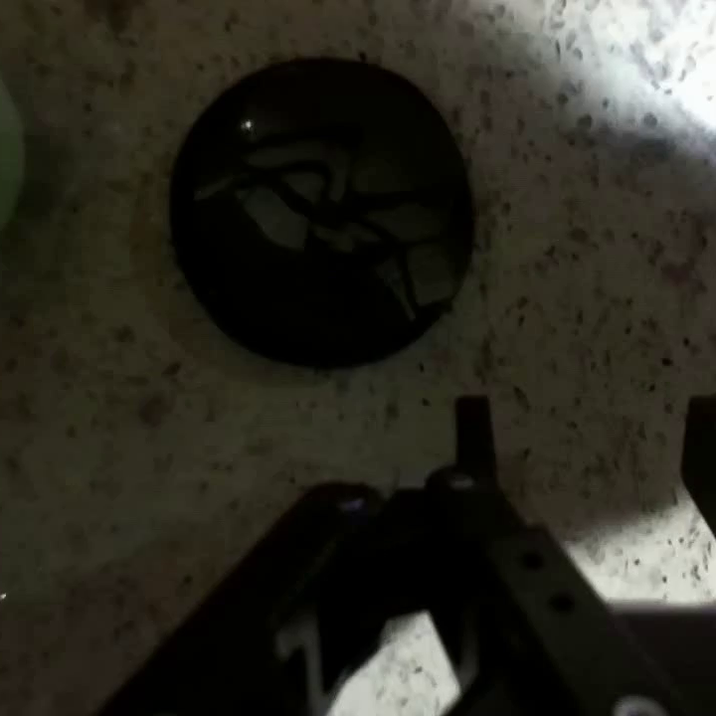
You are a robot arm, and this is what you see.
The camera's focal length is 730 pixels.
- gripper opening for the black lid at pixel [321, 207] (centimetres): 7.4
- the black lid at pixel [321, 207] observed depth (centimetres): 17.8
